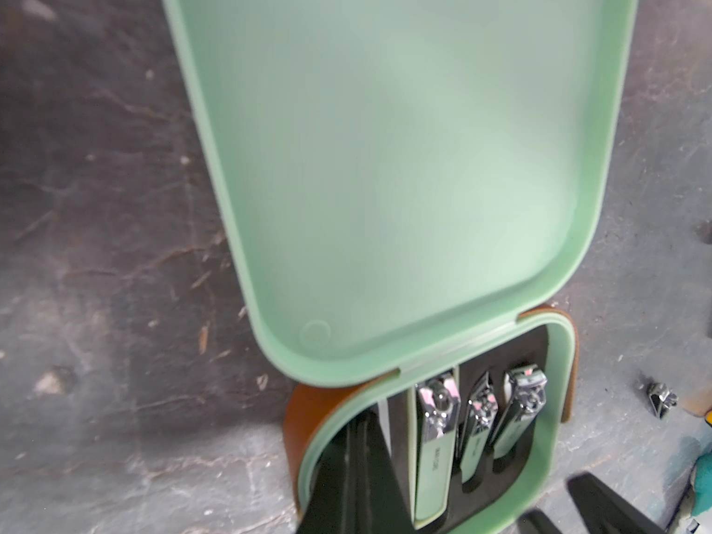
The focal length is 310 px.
### Given pixel x=358, y=141 and pixel x=495, y=372, return the one farther from the camera. Tell me briefly.
Farther: pixel x=495, y=372

### Pixel x=611, y=220 is how far from the camera? Tell me briefly.
0.133 m, roughly.

### If you stretched a string from pixel x=122, y=403 straight to pixel x=131, y=241, how long would it be? Tell me briefly.
Approximately 0.039 m.

### Please determine how far apart pixel x=495, y=372 and pixel x=358, y=141 are. Tell me briefly.
Approximately 0.094 m.

### Is pixel x=566, y=148 further back in the scene than pixel x=131, y=241? Answer yes or no.
Yes

### If you stretched a string from pixel x=566, y=148 straight to pixel x=440, y=226, how long would it be? Tell me briefly.
About 0.054 m.

### depth of pixel x=122, y=403
Tell me briefly.
Depth: 0.077 m.

### Checking: how far is pixel x=440, y=226 from my camera right now? Tell me briefly.
It's 0.086 m away.

